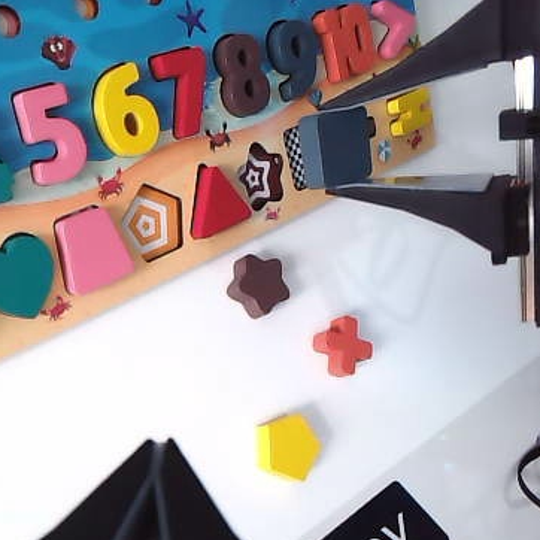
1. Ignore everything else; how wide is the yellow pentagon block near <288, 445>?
3.4 cm.
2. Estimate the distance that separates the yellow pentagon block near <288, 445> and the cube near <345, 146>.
14.0 cm.
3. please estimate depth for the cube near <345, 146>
28.8 cm.
